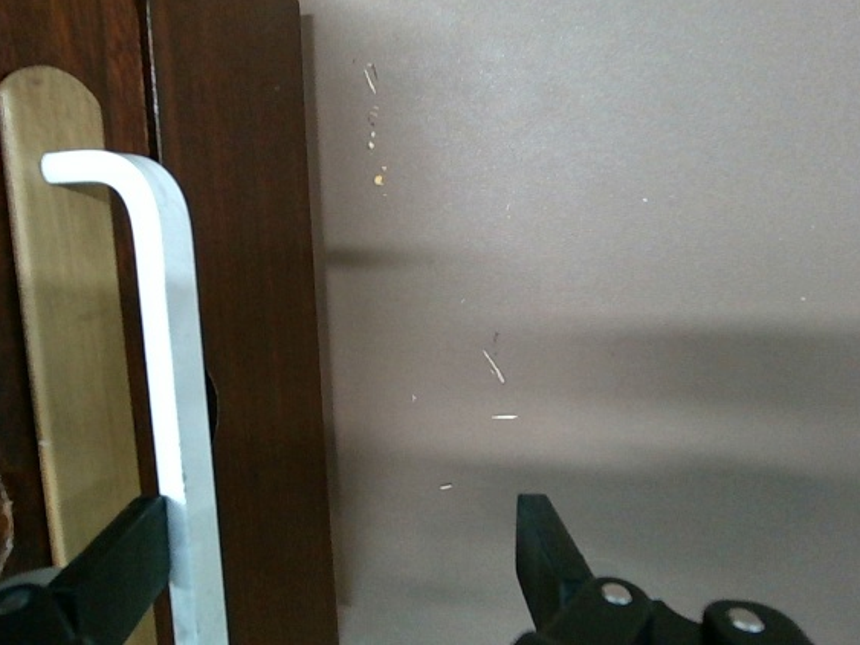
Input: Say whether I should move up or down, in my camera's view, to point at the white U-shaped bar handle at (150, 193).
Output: up
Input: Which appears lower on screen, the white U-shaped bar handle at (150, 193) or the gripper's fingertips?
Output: the gripper's fingertips
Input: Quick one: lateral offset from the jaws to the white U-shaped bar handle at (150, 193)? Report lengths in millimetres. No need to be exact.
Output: left 43 millimeters
